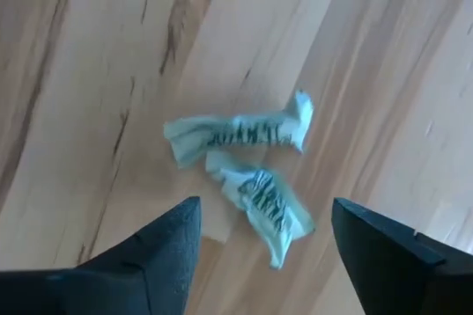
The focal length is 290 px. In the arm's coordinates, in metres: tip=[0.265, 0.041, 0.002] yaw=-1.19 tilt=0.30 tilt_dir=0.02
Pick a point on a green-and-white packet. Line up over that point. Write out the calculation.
Green-and-white packet: at (254, 188)
Going straight down, the gripper lands at: (266, 201)
Offset right in the picture ~ -0.005 m
Offset up in the picture ~ 0.005 m
Picture right, in the arm's axes = (cos(yaw), sin(yaw)) = (cos(-1.19), sin(-1.19)) = (0.372, -0.928)
Picture up, in the arm's axes = (-sin(yaw), cos(yaw)) = (0.928, 0.372)
Move = offset right * picture right + offset up * picture up = -0.005 * (0.372, -0.928) + 0.005 * (0.928, 0.372) = (0.003, 0.007) m
Target = tip + move = (0.265, 0.041) + (0.003, 0.007) = (0.268, 0.048) m
Length of the move = sqrt(0.003**2 + 0.007**2) = 0.008 m
Lined up already (within 0.02 m)? 0.008 < 0.02, so yes
